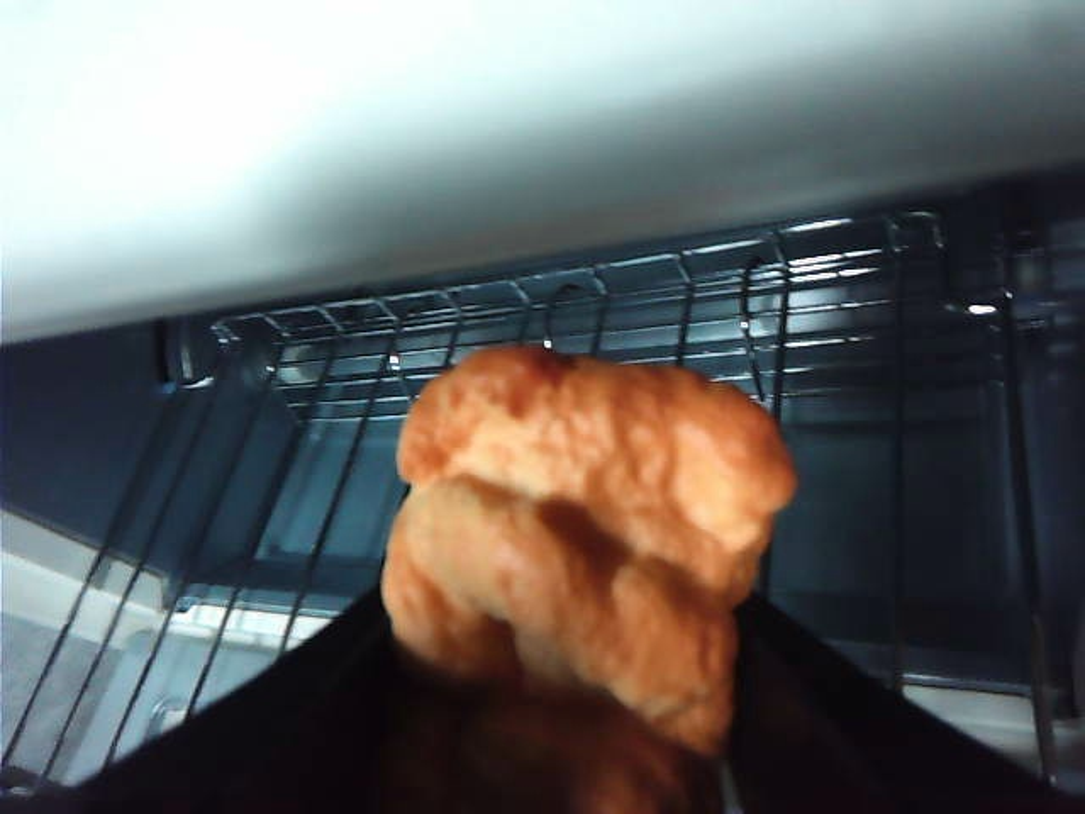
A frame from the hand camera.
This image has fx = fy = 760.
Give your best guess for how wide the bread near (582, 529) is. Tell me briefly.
I'd put it at 4.3 centimeters.
